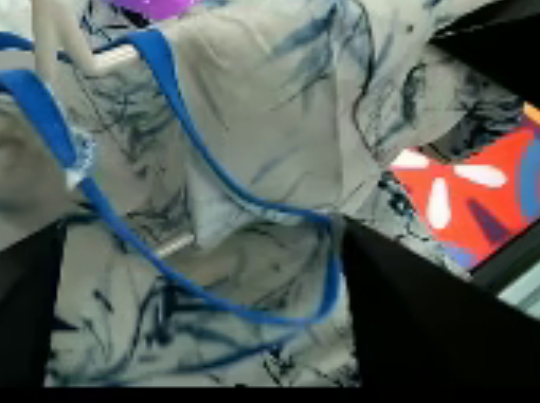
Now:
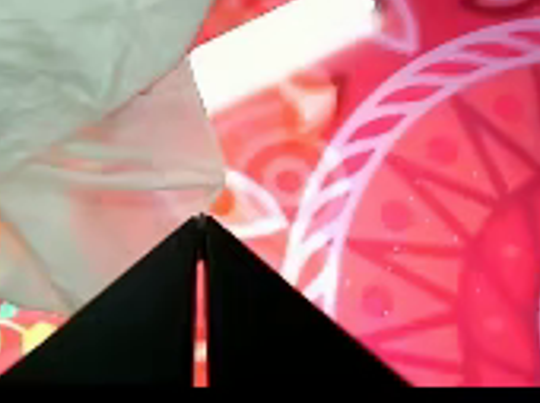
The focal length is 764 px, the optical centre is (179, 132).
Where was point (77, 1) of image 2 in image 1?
out of view
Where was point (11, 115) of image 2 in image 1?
out of view
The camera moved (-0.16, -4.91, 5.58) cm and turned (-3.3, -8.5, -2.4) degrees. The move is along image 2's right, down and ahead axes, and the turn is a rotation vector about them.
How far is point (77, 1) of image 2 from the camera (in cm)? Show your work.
Match in image 1: out of view, so can't triangulate
Estimated depth ≈ 57.0 cm
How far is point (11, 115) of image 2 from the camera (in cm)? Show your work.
Match in image 1: out of view, so can't triangulate
Estimated depth ≈ 55.8 cm
